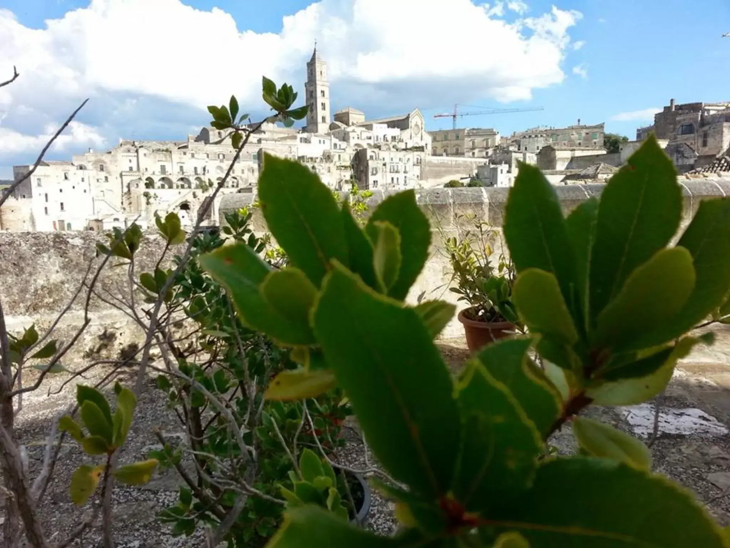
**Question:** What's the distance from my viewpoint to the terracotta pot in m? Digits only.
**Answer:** 3.05

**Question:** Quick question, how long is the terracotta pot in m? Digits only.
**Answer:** 0.27

